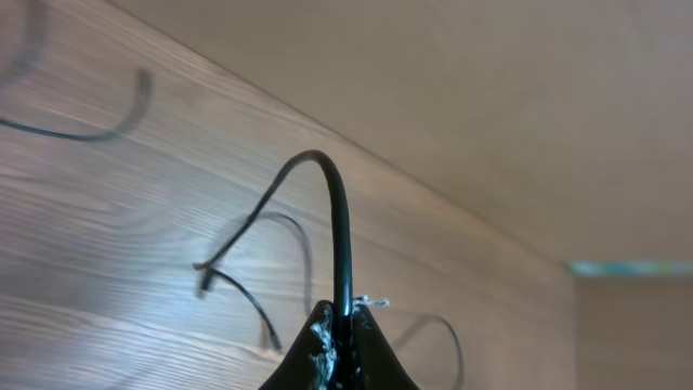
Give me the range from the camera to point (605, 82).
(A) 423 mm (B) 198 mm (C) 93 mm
(A) 423 mm
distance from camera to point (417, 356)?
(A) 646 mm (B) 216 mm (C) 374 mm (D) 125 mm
(A) 646 mm
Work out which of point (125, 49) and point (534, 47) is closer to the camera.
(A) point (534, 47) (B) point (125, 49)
(A) point (534, 47)
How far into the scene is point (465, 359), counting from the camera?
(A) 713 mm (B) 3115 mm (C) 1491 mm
(A) 713 mm
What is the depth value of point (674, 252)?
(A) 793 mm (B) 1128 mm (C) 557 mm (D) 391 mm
(A) 793 mm
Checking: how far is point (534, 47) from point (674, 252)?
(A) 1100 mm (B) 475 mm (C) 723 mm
(C) 723 mm
